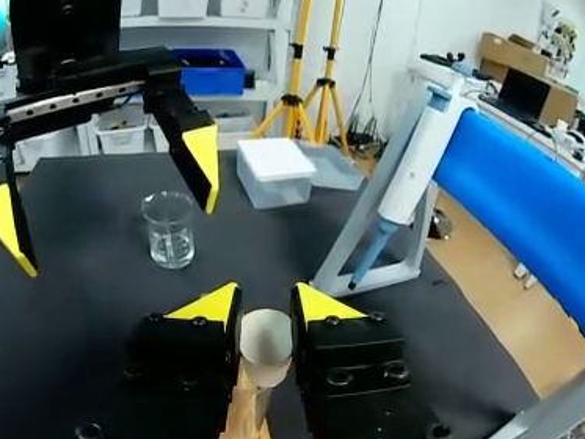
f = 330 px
What is the depth value of point (x=88, y=69)? Use mm.
147
How far away from the viewer does point (x=386, y=234) sit? Use mm.
294
Which object lies further away from the lens, point (x=537, y=113) or point (x=375, y=101)?
point (x=375, y=101)
